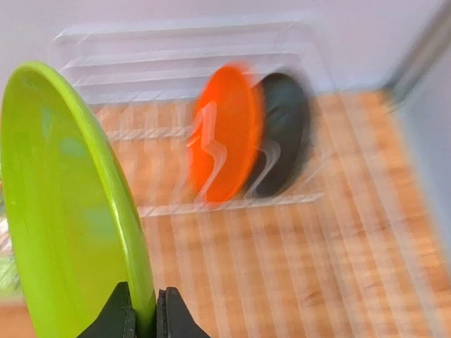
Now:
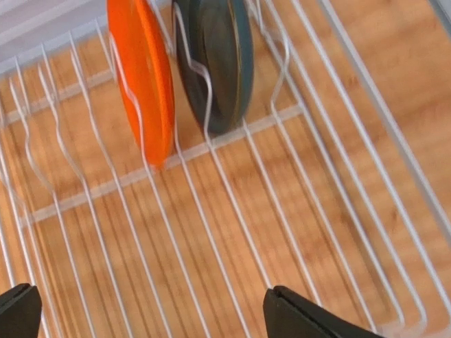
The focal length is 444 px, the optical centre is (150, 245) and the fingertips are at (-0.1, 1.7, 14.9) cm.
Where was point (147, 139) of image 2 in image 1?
[216, 181]
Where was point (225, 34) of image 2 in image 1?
[293, 133]
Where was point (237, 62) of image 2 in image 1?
[297, 152]
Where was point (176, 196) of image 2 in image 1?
[216, 232]
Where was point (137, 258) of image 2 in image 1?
[176, 271]
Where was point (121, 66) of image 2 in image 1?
[205, 127]
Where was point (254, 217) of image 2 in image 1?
[270, 264]
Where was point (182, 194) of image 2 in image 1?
[221, 232]
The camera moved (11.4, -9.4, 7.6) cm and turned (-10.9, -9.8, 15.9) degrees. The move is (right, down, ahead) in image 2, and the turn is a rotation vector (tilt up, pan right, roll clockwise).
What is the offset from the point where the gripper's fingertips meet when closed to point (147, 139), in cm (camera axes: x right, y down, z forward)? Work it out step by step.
In image 1: (216, 181)
Lens distortion: small
Corrected for the turn = (216, 181) rotated by (10.9, 9.8, -15.9) degrees = (267, 59)
Parallax in x = 267 − 147 = 120 px
Pixels from centre = 267 − 150 = 117 px
Depth = (focal length × move right − pixels from centre × move ahead) / parallax = (444 × 11.4 − 117 × 7.6) / 120 = (5061.6 − 889.2) / 120 = 4172.4 / 120 = 34.8 cm
Right of the camera = (x − centre x) × depth / focal length = (147 − 150) × 34.8 / 444 = -0.2 cm
Down from the camera = (y − centre y) × depth / focal length = (139 − 245) × 34.8 / 444 = -8.3 cm
Offset = (right, down, depth) − fingertips = (-0.2, -8.3, 34.8) − (-0.1, 1.7, 14.9) = (-0.1, -10.0, 19.9) cm
Between the fingers? no
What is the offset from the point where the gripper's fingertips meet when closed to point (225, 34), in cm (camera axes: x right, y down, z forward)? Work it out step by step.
In image 1: (293, 133)
Lens distortion: small
Corrected for the turn = (293, 133) rotated by (10.9, 9.8, -15.9) degrees = (342, -27)
Parallax in x = 342 − 225 = 117 px
Pixels from centre = 342 − 150 = 192 px
Depth = (focal length × move right − pixels from centre × move ahead) / parallax = (444 × 11.4 − 192 × 7.6) / 117 = (5061.6 − 1459.2) / 117 = 3602.4 / 117 = 30.8 cm
Right of the camera = (x − centre x) × depth / focal length = (225 − 150) × 30.8 / 444 = 5.2 cm
Down from the camera = (y − centre y) × depth / focal length = (34 − 245) × 30.8 / 444 = -14.6 cm
Offset = (right, down, depth) − fingertips = (5.2, -14.6, 30.8) − (-0.1, 1.7, 14.9) = (5.3, -16.3, 15.9) cm
Between the fingers? no
